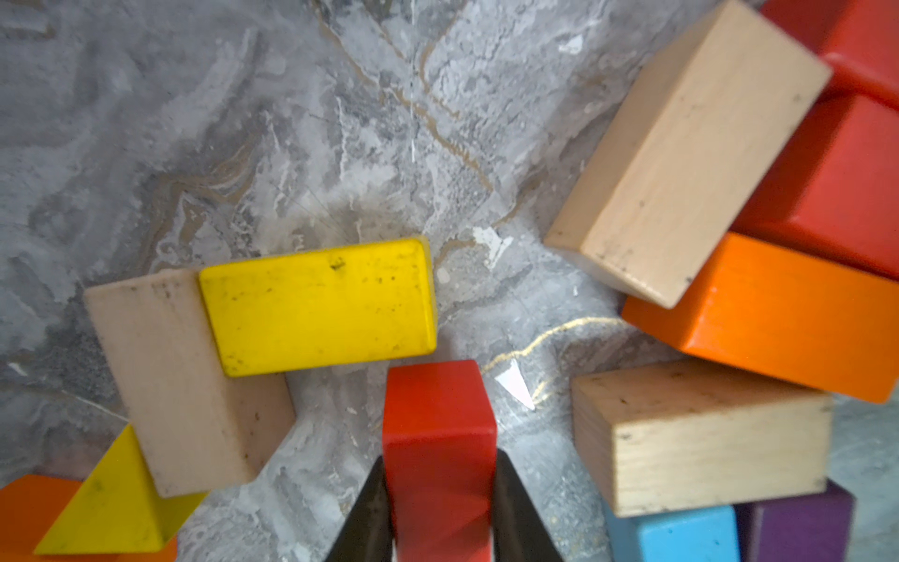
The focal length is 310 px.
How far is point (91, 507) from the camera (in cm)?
8.9
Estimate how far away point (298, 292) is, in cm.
7.9
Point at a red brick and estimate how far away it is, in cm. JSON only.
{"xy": [438, 409], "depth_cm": 8.1}
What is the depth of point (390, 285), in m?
0.079
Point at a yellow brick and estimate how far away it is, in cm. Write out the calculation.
Position in the image: (321, 307)
Edge pixels: (209, 323), (434, 294)
Size in pixels = √((434 - 209)² + (323 - 294)²) = 227 px
Real size ≈ 5.8 cm
Distance = focal length · real size / size in pixels = 310 · 5.8 / 227 = 7.9 cm
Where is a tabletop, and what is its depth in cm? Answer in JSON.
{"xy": [244, 122], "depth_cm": 9.6}
